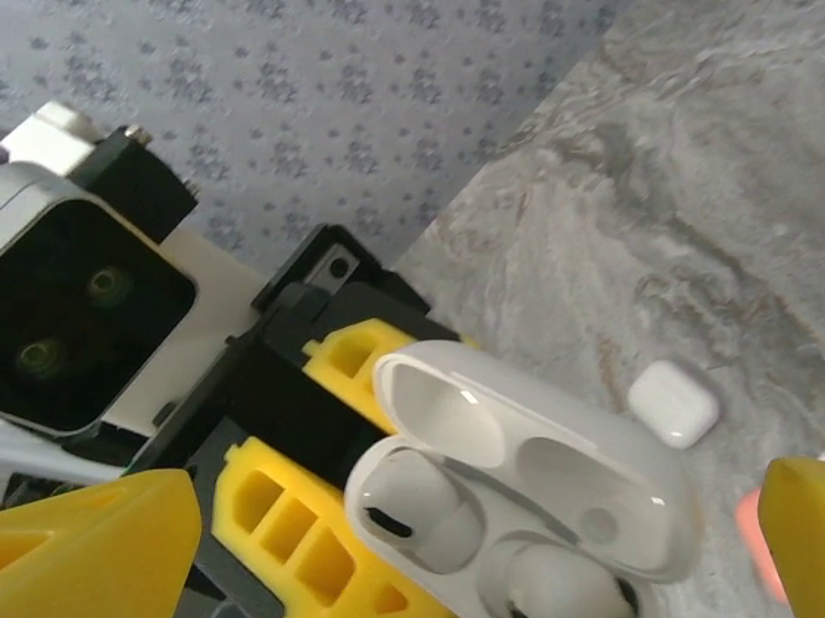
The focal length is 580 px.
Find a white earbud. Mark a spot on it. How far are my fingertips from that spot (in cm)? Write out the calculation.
Where the fingertips would meet: at (479, 489), depth: about 9.4 cm
White earbud: at (534, 584), depth: about 8.9 cm
Forward = object depth - fingertip depth = 8.9 - 9.4 = -0.5 cm
Right of the fingertips: about 0.9 cm
Down from the fingertips: about 1.3 cm
Distance = sqrt(forward^2 + right^2 + down^2) = sqrt((-0.5)^2 + 0.9^2 + 1.3^2) = 1.7 cm
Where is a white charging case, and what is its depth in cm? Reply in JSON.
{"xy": [537, 448], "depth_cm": 9.0}
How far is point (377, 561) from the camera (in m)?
0.107
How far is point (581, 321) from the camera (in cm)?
48.3
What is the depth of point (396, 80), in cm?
67.2
